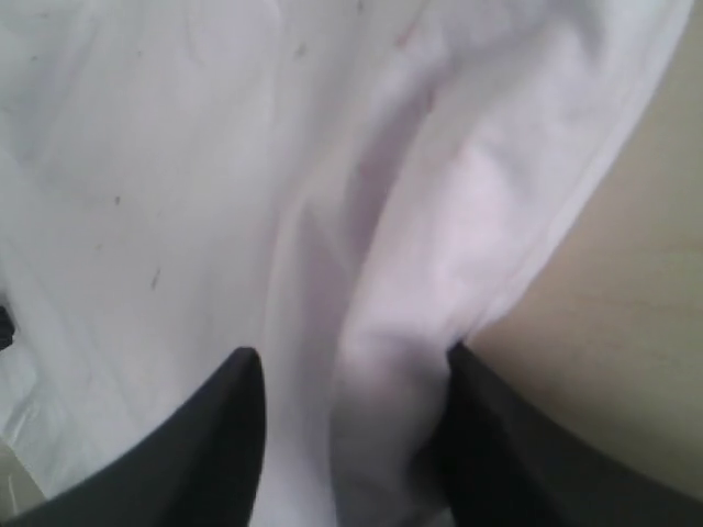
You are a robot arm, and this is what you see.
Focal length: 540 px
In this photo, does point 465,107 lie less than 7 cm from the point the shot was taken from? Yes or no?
no
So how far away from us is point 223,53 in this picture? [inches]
I'd estimate 6.2 in.
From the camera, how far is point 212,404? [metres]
Approximately 0.091 m.
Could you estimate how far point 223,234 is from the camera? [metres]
Roughly 0.164 m from the viewpoint.
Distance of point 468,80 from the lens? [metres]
Maybe 0.099 m.
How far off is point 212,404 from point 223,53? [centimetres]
My estimate is 10.7 cm.
